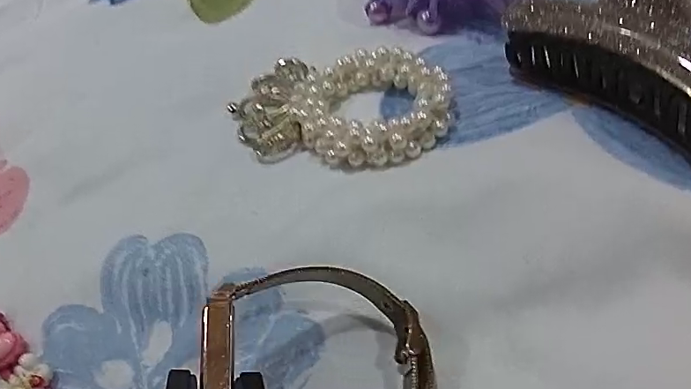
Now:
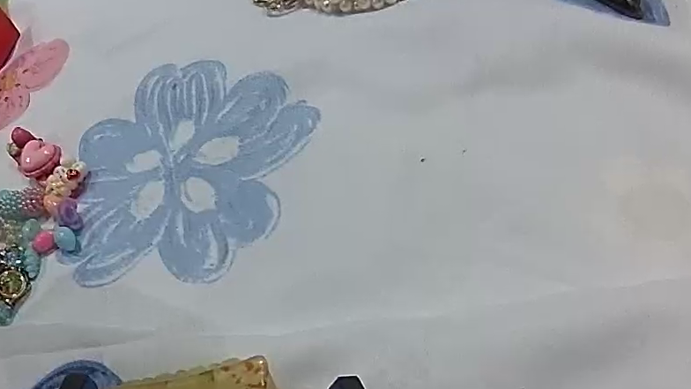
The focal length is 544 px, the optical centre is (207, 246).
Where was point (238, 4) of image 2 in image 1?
[221, 141]
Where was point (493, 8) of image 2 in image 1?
[545, 172]
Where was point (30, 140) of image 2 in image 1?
out of view
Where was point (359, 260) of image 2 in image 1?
out of view
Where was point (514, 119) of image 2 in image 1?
[565, 358]
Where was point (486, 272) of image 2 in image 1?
out of view
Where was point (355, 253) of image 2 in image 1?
out of view
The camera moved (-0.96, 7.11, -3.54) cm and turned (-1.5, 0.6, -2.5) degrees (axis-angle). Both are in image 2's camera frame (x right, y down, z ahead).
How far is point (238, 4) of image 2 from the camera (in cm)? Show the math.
Same point in image 1: (221, 141)
Lens distortion: too large to triangulate
Depth ≈ 24.8 cm
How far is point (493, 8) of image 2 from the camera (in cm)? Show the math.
Same point in image 1: (545, 172)
Lens distortion: too large to triangulate
Depth ≈ 17.6 cm
